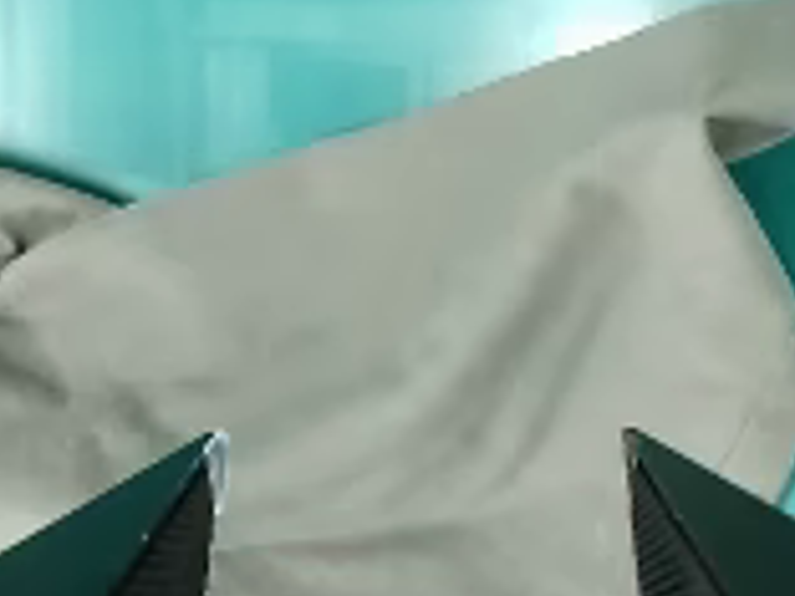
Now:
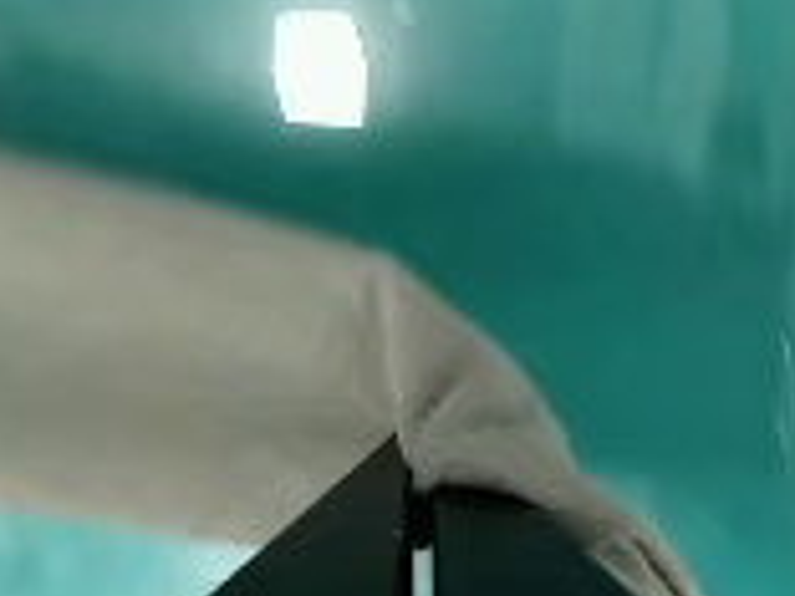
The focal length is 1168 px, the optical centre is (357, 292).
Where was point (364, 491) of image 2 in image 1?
on the gripper
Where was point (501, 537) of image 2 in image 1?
on the gripper
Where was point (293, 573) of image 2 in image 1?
on the gripper
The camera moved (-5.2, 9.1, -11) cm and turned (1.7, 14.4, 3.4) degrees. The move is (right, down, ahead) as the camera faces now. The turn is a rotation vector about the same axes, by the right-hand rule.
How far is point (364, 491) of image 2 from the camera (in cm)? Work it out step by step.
Match in image 1: it moves with the camera, so can't triangulate
Depth by eye ≈ 14.5 cm
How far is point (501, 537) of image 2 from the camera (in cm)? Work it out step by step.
Match in image 1: it moves with the camera, so can't triangulate
Depth by eye ≈ 13.8 cm
